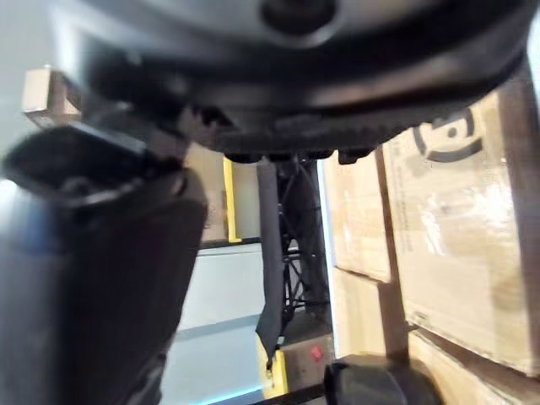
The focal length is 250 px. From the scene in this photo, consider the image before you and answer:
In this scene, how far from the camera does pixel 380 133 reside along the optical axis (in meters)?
0.065

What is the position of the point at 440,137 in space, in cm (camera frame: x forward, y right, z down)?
(24.4, 15.6, -6.9)

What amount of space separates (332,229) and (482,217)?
259 mm

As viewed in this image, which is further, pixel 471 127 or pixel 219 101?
pixel 471 127

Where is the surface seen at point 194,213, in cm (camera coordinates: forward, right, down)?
(6.3, -2.1, 0.1)

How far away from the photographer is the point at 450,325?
0.826 ft

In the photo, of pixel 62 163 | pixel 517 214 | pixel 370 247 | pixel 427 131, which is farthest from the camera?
pixel 370 247

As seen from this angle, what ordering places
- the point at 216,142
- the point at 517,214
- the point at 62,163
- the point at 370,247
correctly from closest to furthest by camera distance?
1. the point at 62,163
2. the point at 216,142
3. the point at 517,214
4. the point at 370,247

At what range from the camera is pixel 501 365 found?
0.207 metres

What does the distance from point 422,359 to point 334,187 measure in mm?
262

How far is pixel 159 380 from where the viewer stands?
0.068 meters

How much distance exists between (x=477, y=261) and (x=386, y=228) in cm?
10.3

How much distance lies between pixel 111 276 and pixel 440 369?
32.3 centimetres

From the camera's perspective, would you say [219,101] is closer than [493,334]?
Yes

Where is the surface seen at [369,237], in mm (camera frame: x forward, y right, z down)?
(352, 127, 40)

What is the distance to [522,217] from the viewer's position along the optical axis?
0.188 metres

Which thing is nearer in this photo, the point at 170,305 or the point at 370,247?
the point at 170,305

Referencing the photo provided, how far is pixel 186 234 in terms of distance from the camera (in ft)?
0.201

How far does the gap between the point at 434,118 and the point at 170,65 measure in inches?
2.33

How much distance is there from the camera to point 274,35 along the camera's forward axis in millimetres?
42

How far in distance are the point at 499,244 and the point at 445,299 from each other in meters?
0.083

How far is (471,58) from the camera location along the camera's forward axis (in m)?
0.048

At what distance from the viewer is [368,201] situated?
34.7cm
